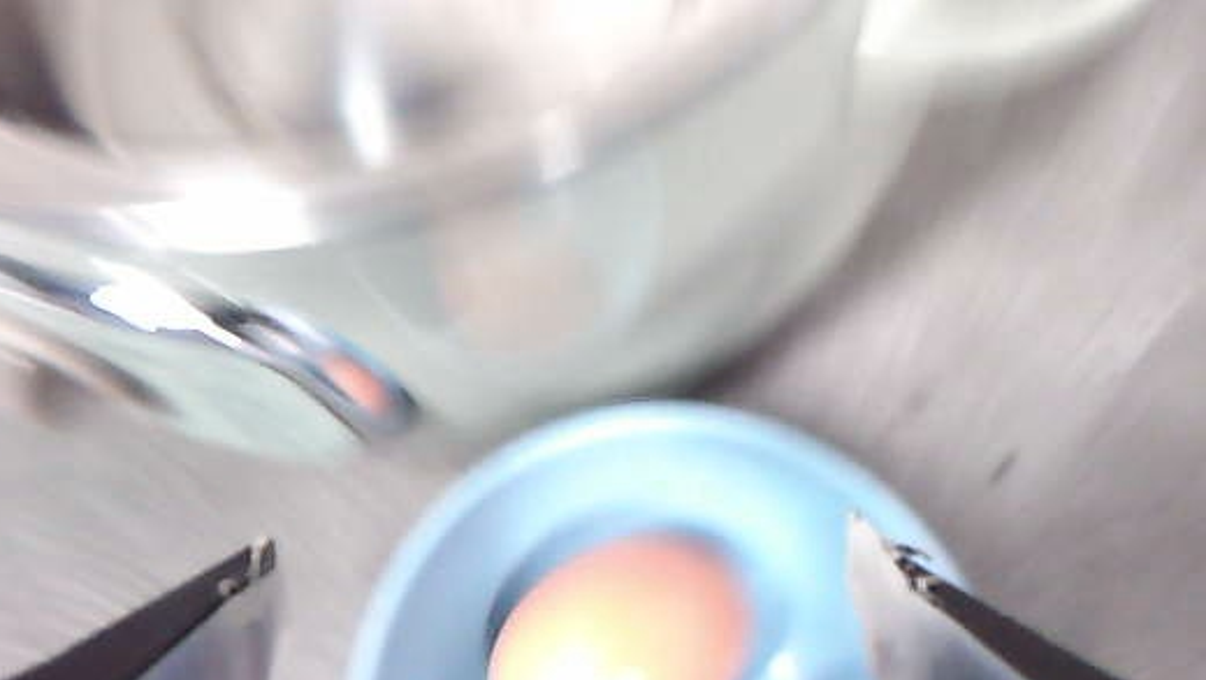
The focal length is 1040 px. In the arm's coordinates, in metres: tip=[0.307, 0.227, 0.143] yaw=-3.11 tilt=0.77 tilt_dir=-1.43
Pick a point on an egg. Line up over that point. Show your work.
Egg: at (627, 646)
Where the gripper would land: (617, 656)
Error right in the picture: about 0.002 m
Error up in the picture: about 0.002 m
Picture right, in the arm's axes = (cos(yaw), sin(yaw)) = (cos(-3.11), sin(-3.11)) = (-1.000, -0.032)
Picture up, in the arm's axes = (-sin(yaw), cos(yaw)) = (0.032, -1.000)
Move = error right * picture right + error up * picture up = 0.002 * (-1.000, -0.032) + 0.002 * (0.032, -1.000) = (-0.002, -0.002) m
Target = tip + move = (0.307, 0.227) + (-0.002, -0.002) = (0.305, 0.225) m
Length of the move = sqrt((-0.002)^2 + (-0.002)^2) = 0.003 m
Lined up before moving (within 0.02 m)? 0.003 < 0.02, so yes
